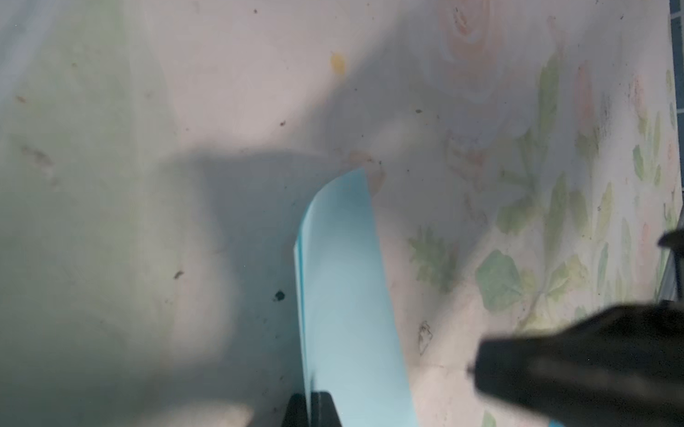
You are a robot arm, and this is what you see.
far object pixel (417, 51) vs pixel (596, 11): Pixel (596, 11).
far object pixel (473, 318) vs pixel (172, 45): Pixel (473, 318).
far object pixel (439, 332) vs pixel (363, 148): Pixel (439, 332).
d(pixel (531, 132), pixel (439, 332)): 0.124 m.
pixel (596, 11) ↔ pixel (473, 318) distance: 0.239 m.
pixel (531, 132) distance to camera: 0.191 m.
